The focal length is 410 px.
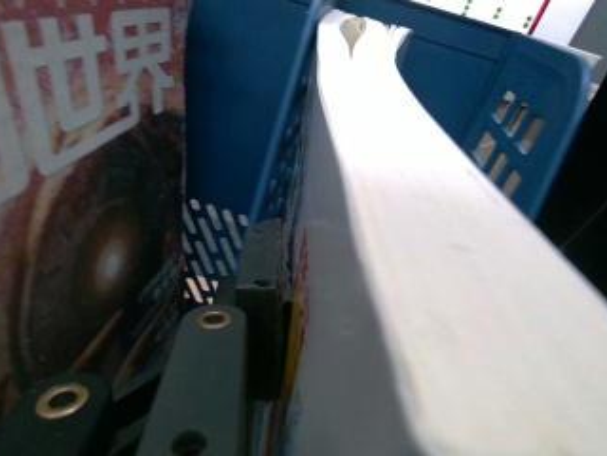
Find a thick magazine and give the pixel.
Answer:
[456,314]

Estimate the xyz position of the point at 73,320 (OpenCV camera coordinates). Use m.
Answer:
(-0.082, 0.033, 0.142)

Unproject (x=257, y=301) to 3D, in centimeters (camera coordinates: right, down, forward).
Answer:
(-1.0, 1.5, 8.5)

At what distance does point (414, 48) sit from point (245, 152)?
102 millimetres

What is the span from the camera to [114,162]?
147 millimetres

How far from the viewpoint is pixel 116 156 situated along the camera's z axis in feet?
0.48

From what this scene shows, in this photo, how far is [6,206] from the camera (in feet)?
0.34

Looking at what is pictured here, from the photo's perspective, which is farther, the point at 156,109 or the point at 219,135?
the point at 219,135

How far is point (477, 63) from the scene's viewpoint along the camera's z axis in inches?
7.64

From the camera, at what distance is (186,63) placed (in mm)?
209

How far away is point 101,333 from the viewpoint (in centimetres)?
16.4

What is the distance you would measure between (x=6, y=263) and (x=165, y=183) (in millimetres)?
92

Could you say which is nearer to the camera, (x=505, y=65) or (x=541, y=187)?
(x=541, y=187)

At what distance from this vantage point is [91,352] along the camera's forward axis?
16.0 centimetres

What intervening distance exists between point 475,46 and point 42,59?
6.88 inches

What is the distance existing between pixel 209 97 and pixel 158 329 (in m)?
0.13

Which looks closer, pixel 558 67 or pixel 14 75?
pixel 14 75

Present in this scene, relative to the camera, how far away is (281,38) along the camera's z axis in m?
0.20
